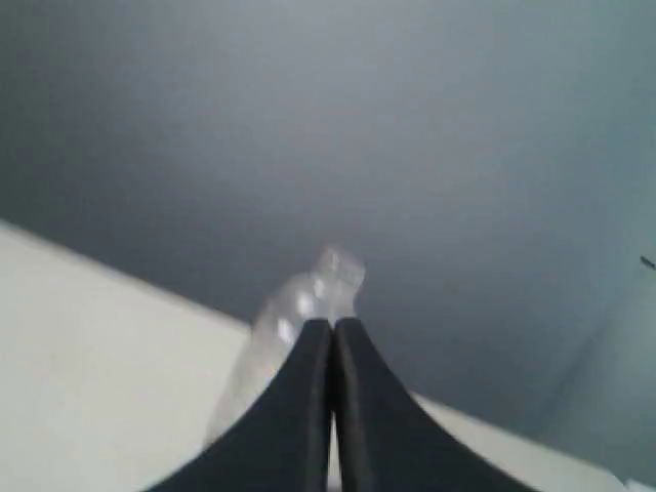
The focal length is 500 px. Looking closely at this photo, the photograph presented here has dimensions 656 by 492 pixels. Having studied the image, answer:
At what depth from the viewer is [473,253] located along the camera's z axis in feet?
3.717

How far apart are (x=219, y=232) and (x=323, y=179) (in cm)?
22.9

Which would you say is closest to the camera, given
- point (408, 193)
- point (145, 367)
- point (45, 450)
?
point (45, 450)

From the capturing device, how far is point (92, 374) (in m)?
0.510

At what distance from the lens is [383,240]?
3.532ft

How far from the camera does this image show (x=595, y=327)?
1287 mm

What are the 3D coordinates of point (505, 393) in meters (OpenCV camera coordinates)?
(0.458, 0.433, 1.296)

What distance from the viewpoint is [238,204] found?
3.221ft

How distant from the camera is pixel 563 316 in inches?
49.41

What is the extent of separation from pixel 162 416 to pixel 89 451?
0.091 metres

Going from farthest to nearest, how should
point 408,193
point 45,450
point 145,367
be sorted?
point 408,193 → point 145,367 → point 45,450

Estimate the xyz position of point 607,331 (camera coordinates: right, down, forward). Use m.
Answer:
(0.717, 0.276, 1.300)

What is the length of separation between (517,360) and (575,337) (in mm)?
163

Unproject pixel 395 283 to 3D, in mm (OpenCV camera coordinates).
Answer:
(153, 133, 1118)

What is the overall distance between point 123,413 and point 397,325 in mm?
762

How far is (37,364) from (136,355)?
0.367 feet

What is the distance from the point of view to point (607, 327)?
1294 millimetres

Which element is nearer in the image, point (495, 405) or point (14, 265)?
point (14, 265)

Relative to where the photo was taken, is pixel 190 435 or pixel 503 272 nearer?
pixel 190 435

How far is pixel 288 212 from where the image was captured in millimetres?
1011

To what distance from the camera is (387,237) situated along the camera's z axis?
1077 millimetres

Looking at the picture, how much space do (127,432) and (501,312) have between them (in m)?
0.954

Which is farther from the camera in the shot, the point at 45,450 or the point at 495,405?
the point at 495,405
